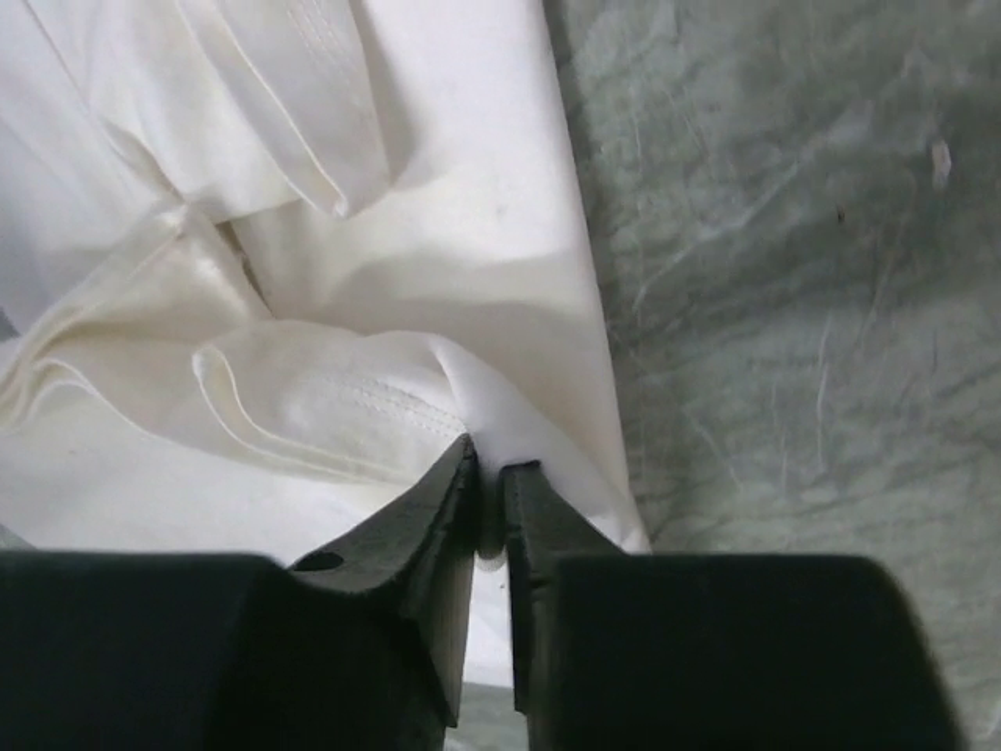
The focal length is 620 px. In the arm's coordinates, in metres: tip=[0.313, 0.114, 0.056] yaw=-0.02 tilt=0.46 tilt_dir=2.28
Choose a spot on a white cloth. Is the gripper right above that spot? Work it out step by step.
White cloth: at (238, 418)
Where the gripper would land: (491, 448)
Offset right in the picture ~ -0.076 m
Offset up in the picture ~ -0.008 m (measured parallel to the ground, though from here the point appears above the landing spot)
Picture right, in the arm's axes = (cos(yaw), sin(yaw)) = (cos(-0.02), sin(-0.02)) = (1.000, -0.020)
Picture up, in the arm's axes = (-sin(yaw), cos(yaw)) = (0.020, 1.000)
Move = offset right * picture right + offset up * picture up = -0.076 * (1.000, -0.020) + (-0.008) * (0.020, 1.000) = (-0.076, -0.006) m
New position = tip + move = (0.313, 0.114) + (-0.076, -0.006) = (0.237, 0.108) m
Length of the move = sqrt((-0.076)**2 + (-0.006)**2) = 0.076 m
Lined up (within 0.02 m)? 0.076 >= 0.02, so no
